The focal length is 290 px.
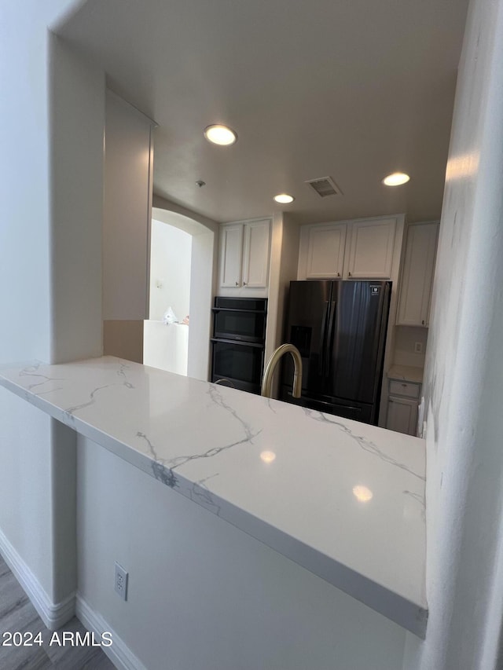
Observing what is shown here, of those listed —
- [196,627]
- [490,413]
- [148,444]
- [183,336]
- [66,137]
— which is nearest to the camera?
[490,413]

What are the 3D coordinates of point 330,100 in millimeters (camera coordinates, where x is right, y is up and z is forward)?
(333, 990, 1234)

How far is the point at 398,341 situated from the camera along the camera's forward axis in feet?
10.3

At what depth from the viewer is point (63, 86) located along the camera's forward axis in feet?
3.35

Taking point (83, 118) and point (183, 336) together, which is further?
point (183, 336)

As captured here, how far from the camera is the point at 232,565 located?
74cm

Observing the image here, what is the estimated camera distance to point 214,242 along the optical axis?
3203mm

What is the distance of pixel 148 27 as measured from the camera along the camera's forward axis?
0.95m

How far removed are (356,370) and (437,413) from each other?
7.02 ft

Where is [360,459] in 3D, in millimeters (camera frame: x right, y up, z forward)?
(218, -249, 587)

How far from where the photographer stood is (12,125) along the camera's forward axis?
45.3 inches

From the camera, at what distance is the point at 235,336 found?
10.2 feet

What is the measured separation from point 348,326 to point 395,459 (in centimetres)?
208

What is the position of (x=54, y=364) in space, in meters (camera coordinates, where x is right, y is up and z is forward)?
(-0.73, -0.11, 1.08)

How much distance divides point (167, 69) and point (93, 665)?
2245mm

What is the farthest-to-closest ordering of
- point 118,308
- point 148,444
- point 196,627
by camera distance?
point 118,308
point 196,627
point 148,444

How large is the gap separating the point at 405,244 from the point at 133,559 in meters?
3.09

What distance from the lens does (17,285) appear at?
1208 mm

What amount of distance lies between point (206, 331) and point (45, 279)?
2.26 metres

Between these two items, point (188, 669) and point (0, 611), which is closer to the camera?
point (188, 669)

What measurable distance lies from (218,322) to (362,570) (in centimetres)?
296

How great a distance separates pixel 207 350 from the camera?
130 inches

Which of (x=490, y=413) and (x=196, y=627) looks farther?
(x=196, y=627)
